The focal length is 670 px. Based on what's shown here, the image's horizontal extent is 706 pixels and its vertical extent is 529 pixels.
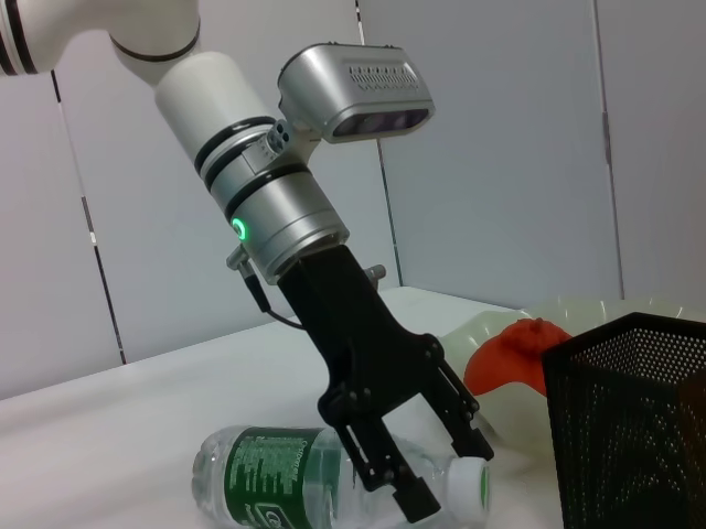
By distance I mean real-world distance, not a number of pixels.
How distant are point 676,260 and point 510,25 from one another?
0.932ft

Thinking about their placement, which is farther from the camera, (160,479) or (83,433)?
(83,433)

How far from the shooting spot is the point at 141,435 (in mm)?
590

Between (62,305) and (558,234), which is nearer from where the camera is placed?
(558,234)

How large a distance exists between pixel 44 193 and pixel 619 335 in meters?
0.666

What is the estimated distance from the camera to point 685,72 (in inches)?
20.75

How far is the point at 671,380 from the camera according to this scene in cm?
34.9

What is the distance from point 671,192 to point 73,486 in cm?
53.4

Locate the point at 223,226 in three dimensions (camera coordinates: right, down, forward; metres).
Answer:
(-0.179, -0.052, 0.870)

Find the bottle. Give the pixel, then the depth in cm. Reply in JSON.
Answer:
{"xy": [275, 475], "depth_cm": 37.2}

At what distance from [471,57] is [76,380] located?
58.3 centimetres

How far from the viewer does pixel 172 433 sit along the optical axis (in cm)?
58.5

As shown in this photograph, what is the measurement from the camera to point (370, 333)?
1.076 feet

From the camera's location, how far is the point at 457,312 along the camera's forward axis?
2.638ft

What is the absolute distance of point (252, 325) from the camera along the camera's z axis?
0.905 meters

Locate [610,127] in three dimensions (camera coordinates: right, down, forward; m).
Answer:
(0.223, -0.124, 0.602)

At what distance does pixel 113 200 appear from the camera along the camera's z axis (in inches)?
31.89

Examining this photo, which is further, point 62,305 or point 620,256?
point 62,305
